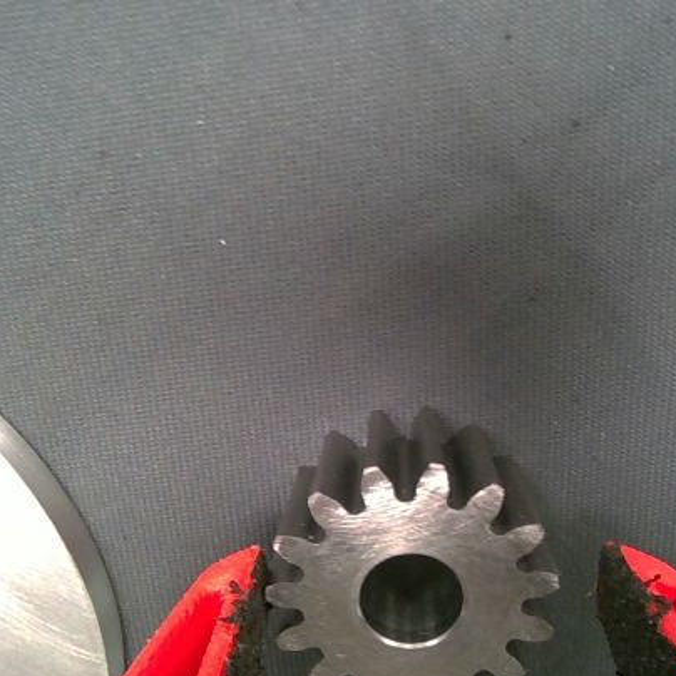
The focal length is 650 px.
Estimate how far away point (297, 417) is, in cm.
11.1
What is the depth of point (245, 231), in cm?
10.1
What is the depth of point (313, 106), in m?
0.096
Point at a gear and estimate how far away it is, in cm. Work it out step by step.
Location: (412, 589)
Endpoints: (275, 542), (558, 585)
Span in pixels = √((558 - 275)² + (585 - 542)²) = 286 px
True span ≈ 3.9 cm
Depth = focal length × true span / span in pixels = 650 × 3.9 / 286 = 8.9 cm
